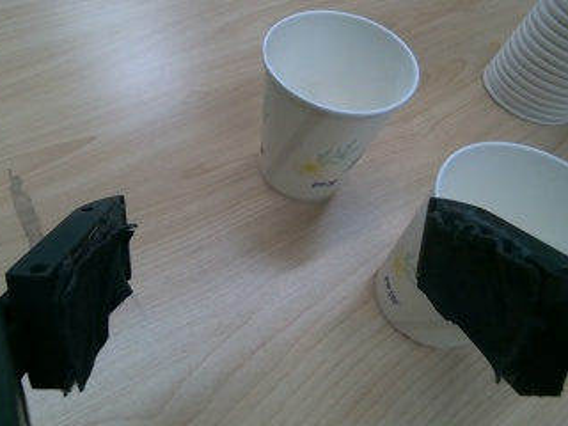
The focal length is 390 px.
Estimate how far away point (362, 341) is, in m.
0.184
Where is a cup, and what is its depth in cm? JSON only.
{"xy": [341, 68], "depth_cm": 20.9}
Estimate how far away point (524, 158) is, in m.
0.154
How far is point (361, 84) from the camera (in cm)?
20.6
